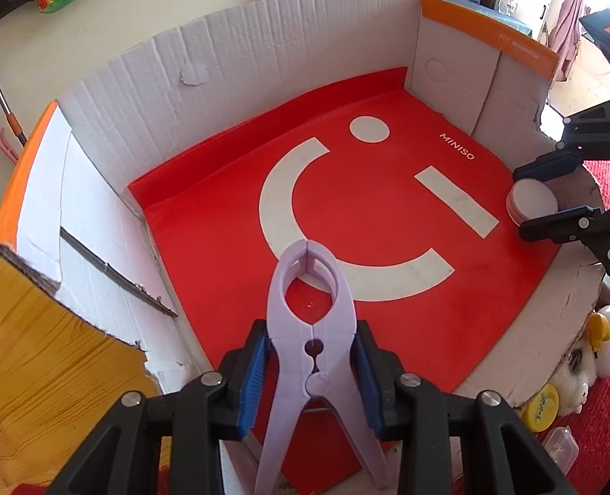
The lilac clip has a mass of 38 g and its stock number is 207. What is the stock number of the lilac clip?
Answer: Stock number 207.
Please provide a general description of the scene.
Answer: A lilac clip is positioned between two black gripper fingers in the foreground, above an open cardboard box. The box holds a red MINISO sheet with a white face-like design, and a second black gripper on the right holds a small round white object. Several small items, including a yellow disc, lie outside the box at the lower right.
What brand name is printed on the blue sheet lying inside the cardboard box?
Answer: The sheet inside the box is red rather than blue, and the name printed on it is MINISO.
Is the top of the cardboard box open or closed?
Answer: The top of the cardboard box is open.
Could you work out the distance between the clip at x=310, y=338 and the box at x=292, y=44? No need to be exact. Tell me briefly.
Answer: It comes to 18 cm.
